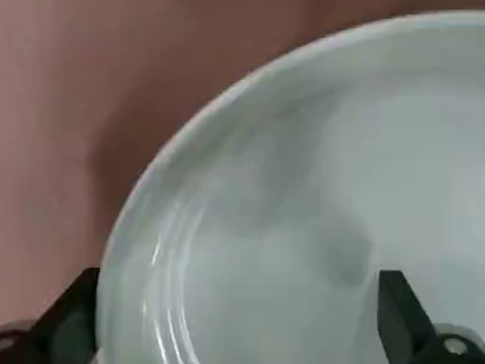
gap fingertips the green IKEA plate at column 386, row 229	50 mm
